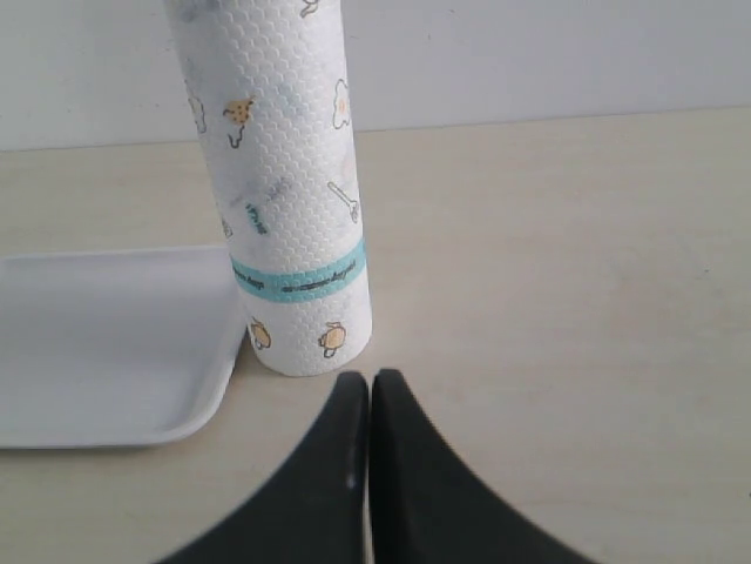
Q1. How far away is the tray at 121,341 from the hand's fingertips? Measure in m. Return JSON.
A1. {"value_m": 0.337}

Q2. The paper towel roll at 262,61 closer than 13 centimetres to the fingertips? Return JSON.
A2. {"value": false}

